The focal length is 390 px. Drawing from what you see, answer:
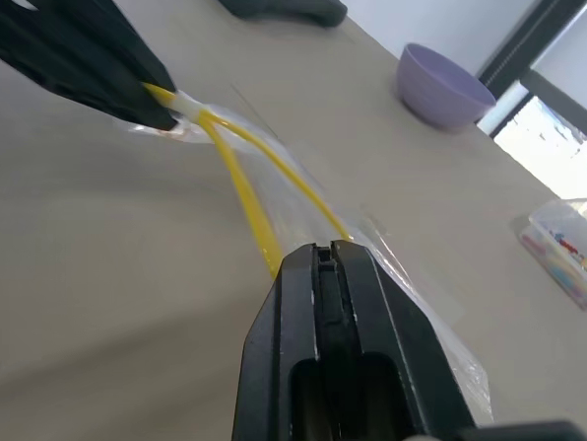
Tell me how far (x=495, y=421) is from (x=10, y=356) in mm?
212

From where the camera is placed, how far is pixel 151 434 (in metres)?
0.117

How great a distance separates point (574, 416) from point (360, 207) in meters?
0.176

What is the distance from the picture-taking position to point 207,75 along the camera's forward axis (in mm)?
270

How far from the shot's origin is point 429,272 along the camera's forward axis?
0.252 m

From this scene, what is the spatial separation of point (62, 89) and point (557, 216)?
412 mm

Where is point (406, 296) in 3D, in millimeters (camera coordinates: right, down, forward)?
(20, 14, 70)

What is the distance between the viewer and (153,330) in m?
0.138

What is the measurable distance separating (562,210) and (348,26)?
14.55 inches

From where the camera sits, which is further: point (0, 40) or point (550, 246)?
point (550, 246)

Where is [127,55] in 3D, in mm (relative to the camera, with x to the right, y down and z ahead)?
(-61, -60, 141)

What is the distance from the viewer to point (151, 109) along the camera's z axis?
153 mm

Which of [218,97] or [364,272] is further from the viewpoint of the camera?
[218,97]

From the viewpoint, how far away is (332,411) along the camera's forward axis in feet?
0.207

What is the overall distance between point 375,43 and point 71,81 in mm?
514

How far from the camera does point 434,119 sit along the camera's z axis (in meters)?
0.450

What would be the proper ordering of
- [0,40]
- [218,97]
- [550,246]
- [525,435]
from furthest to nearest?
[550,246], [218,97], [0,40], [525,435]

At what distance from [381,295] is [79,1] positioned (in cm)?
13.5

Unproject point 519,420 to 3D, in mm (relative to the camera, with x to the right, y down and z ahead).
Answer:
(119, 106, 206)

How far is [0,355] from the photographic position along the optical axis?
0.365ft

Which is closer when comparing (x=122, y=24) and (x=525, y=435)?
(x=525, y=435)

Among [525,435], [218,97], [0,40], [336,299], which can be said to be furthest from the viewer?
[218,97]

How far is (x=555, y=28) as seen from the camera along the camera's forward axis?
669 millimetres
